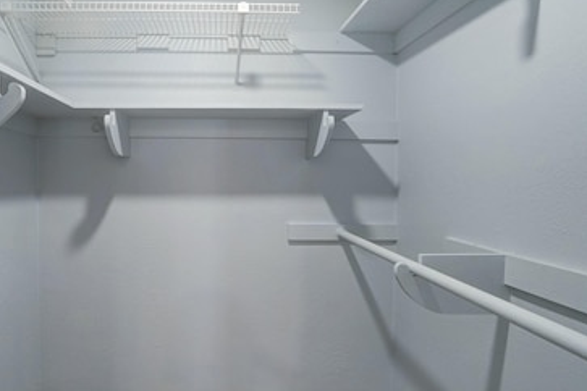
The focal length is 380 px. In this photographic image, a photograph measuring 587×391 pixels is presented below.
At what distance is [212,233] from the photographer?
5.38 feet

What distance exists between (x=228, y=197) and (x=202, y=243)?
229 mm

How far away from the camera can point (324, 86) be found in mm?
1717

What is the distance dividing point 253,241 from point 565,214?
105 centimetres

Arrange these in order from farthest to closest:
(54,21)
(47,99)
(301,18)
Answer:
(301,18) → (54,21) → (47,99)

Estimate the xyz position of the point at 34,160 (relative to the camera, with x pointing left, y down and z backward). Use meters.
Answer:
(1.11, -0.15, -1.45)

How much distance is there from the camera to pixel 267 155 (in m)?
1.67

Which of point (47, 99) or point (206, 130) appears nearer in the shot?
point (47, 99)

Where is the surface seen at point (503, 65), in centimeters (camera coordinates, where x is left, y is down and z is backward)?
(-55, -36, -117)

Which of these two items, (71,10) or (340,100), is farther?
(340,100)

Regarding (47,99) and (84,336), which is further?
(84,336)

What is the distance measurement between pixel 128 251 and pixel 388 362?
1247 millimetres

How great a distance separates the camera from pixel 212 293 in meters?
1.65

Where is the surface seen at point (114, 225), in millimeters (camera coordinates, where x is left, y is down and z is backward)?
(792, 130, -1549)

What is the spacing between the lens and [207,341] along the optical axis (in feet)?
5.45

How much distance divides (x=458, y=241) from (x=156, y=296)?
1.18 meters

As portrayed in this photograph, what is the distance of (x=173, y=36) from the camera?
1534 mm

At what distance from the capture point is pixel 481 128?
4.14 ft

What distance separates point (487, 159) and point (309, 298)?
2.95 ft

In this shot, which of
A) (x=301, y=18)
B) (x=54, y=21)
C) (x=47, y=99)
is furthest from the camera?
(x=301, y=18)

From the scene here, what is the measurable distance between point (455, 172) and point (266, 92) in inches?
31.0

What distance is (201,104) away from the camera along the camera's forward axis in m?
1.51

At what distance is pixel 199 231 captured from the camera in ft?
5.35
